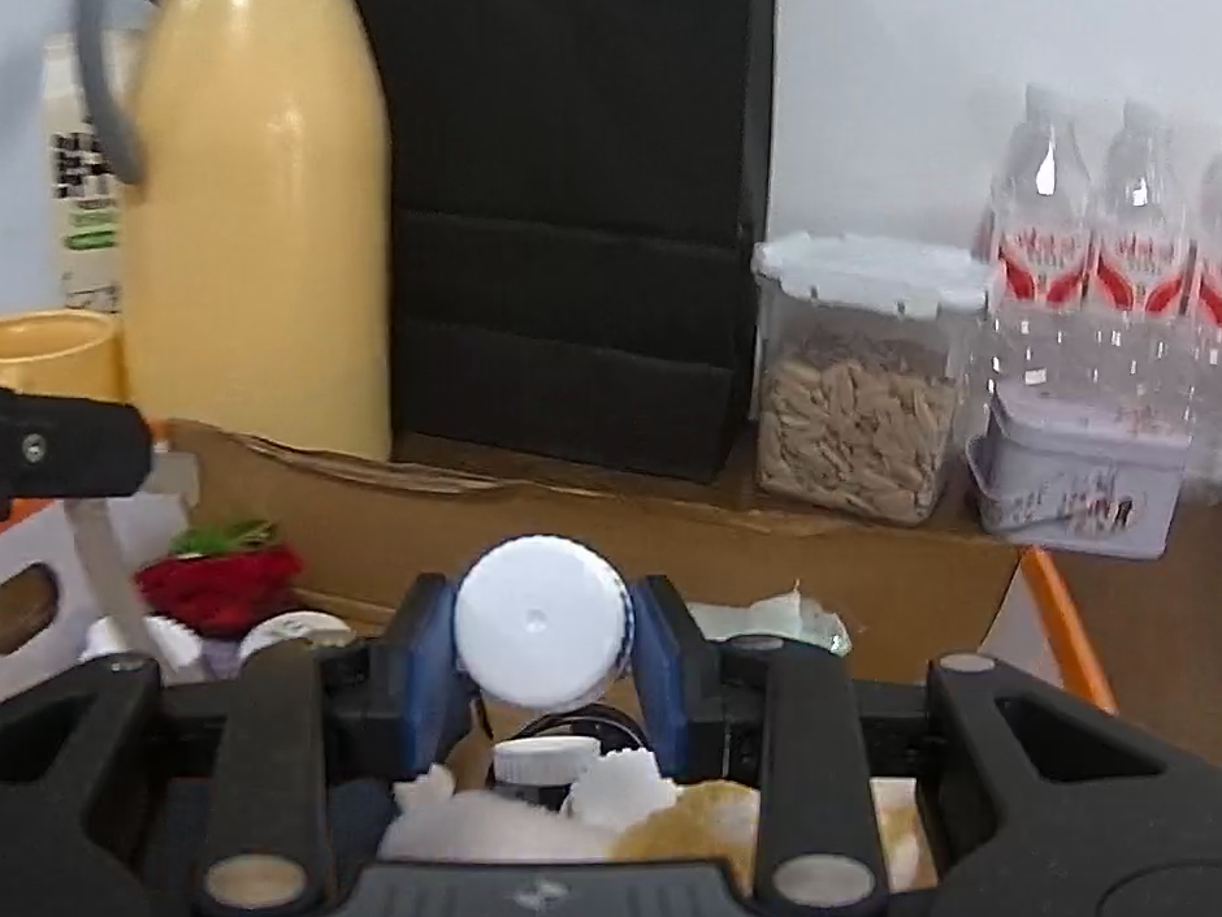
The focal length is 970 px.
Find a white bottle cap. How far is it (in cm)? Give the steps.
Position in the image: (538, 608)
Edge pixels: (541, 535), (541, 709)
Span in the image = 709 - 535 = 174 px
Real span ≈ 2.5 cm
Distance = focal length × real span / span in the image = 970 × 2.5 / 174 = 13.9 cm
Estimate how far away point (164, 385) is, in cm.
44.3
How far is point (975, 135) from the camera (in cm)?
52.9
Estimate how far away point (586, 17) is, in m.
0.481
